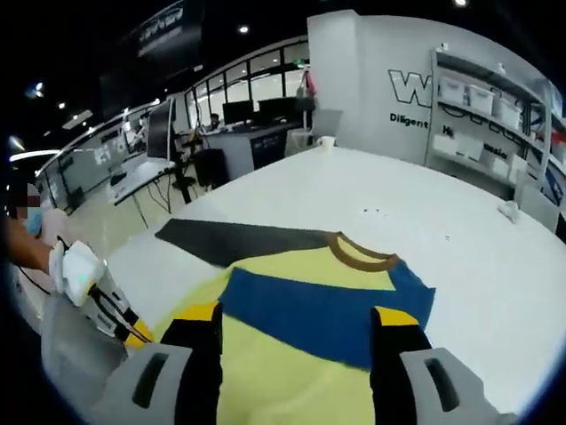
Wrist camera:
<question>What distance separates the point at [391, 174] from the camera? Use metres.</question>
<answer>around 0.645 metres</answer>
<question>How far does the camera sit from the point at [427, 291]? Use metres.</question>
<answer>around 0.213 metres</answer>
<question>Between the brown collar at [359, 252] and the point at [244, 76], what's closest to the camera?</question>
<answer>the brown collar at [359, 252]</answer>
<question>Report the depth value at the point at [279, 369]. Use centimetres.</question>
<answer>around 16.9 centimetres</answer>
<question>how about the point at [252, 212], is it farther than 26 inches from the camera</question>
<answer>no</answer>
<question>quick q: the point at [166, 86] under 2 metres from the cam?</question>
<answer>no</answer>
